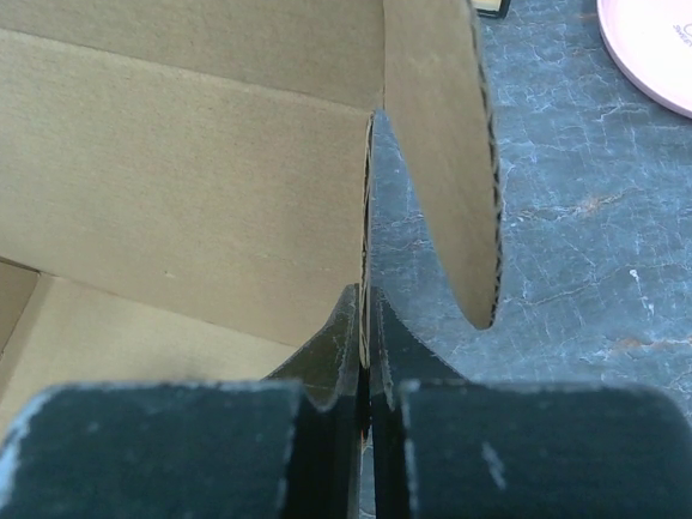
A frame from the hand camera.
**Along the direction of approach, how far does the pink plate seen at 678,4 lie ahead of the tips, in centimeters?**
30.5 centimeters

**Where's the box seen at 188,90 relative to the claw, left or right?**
left

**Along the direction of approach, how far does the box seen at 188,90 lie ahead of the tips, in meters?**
0.027 meters

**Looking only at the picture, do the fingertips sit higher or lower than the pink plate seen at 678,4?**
lower

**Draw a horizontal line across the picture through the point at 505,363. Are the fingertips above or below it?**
above

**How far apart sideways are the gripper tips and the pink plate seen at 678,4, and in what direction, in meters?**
right by 0.253 meters

